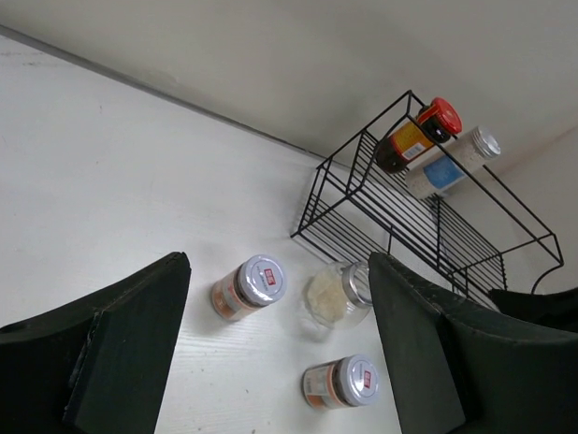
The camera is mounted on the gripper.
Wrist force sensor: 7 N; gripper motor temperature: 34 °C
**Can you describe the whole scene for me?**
A black two-level rack stands on a white surface next to a pale wall, with a red-capped bottle and a white-topped container on its upper level. A few small jars sit on the surface near it. Dark gripper fingers reach in from the bottom of the view.

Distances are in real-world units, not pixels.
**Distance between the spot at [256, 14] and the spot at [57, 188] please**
35.8 cm

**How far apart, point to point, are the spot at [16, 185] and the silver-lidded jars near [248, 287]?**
28.8 cm

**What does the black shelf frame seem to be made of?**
Metal wire

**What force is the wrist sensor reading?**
The wrist force sensor is reading 7 N.

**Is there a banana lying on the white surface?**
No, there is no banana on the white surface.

